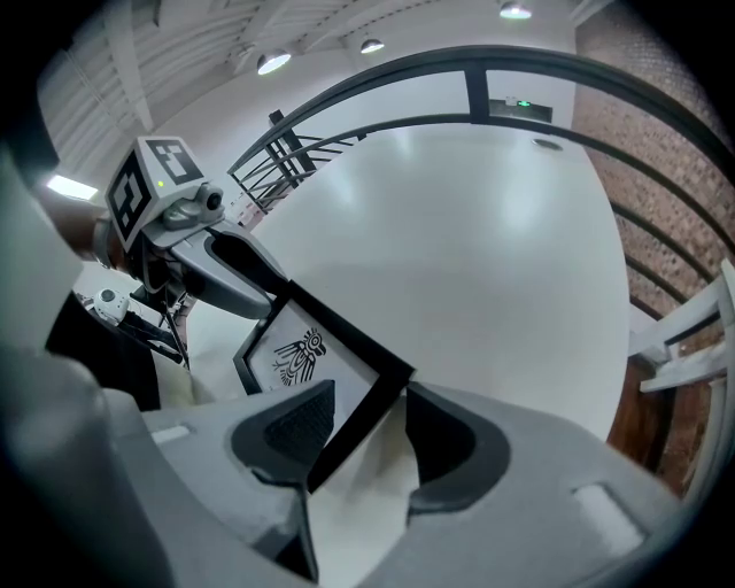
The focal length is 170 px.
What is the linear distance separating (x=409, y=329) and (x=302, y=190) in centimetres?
40.6

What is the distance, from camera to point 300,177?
1.18m

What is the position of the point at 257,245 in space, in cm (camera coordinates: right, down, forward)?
(-12.4, -5.8, 17.2)

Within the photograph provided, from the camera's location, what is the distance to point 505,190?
156 millimetres

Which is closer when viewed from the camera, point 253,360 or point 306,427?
point 306,427

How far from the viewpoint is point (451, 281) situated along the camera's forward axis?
131 millimetres

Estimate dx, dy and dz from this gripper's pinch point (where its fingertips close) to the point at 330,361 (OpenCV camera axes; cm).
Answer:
(-2.1, -0.5, 1.6)

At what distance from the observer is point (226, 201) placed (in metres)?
2.52

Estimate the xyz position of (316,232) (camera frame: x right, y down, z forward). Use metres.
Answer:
(-0.075, -0.093, 0.236)

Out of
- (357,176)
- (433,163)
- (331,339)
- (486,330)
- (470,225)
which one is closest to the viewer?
(486,330)

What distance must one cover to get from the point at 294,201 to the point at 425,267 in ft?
1.11

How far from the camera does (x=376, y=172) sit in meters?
0.27

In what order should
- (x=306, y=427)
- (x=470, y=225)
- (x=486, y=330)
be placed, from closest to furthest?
(x=306, y=427)
(x=486, y=330)
(x=470, y=225)

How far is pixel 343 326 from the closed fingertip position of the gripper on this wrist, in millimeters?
43

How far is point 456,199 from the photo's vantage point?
17.4cm

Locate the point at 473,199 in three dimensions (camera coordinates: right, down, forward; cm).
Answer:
(12.1, -11.2, 16.5)

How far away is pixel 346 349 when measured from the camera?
0.12 m

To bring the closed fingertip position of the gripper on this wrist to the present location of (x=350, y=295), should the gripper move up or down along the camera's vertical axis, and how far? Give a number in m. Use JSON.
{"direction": "up", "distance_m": 0.054}

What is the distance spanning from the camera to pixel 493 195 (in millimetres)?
158

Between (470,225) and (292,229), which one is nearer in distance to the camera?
(470,225)

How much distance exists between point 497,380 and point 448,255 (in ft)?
0.35

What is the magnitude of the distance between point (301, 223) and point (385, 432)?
300 millimetres

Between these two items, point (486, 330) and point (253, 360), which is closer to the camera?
point (486, 330)

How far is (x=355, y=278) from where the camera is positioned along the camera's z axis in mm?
168

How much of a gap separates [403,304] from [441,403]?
0.275 ft

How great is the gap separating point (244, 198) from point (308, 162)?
151.5cm

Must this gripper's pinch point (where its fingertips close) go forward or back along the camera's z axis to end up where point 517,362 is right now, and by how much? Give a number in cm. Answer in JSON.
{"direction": "back", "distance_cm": 1.9}
